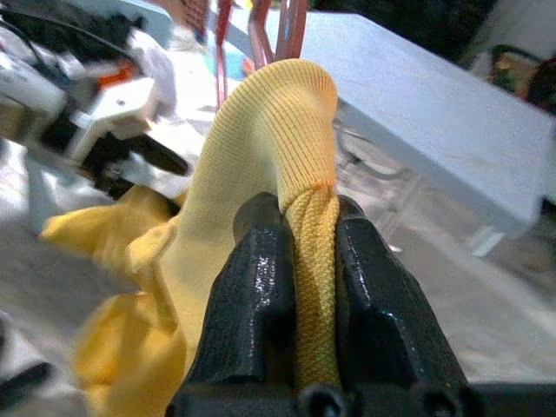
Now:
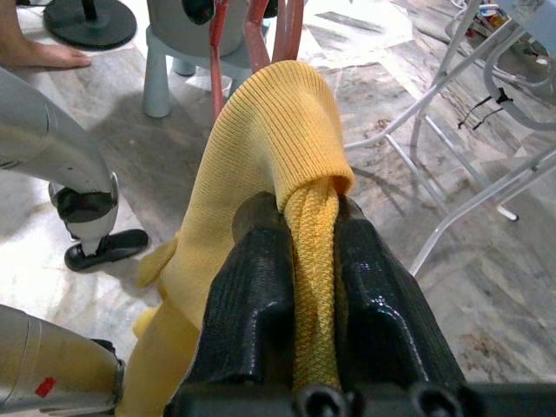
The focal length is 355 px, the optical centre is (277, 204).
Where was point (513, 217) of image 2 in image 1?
[400, 250]
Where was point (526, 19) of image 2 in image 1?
[341, 116]
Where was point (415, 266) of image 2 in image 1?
hidden
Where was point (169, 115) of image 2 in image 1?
hidden
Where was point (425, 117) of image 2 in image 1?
hidden
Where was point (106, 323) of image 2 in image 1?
out of view
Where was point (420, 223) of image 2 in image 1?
hidden
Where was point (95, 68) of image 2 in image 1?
out of view
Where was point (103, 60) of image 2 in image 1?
out of view
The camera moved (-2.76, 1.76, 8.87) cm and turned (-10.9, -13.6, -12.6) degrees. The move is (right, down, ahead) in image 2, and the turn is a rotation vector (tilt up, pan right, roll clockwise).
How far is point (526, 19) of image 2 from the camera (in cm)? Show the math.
In image 1: (341, 116)
Lens distortion: small
With the camera's turn undone = (341, 116) rotated by (10.9, 13.6, 12.6) degrees = (471, 58)
Parallax in x = 471 − 526 = -55 px
Pixels from centre = 471 − 277 = 194 px
Depth = (focal length × move right − pixels from centre × move ahead) ÷ parallax = (355 × (-2.76) − 194 × 8.87) ÷ (-55) = (-979.8 − 1720.78) ÷ (-55) = -2700.58 ÷ (-55) = 49.1 cm
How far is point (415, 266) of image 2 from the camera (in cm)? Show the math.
In image 1: hidden, so can't triangulate
Depth by eye ≈ 100.9 cm
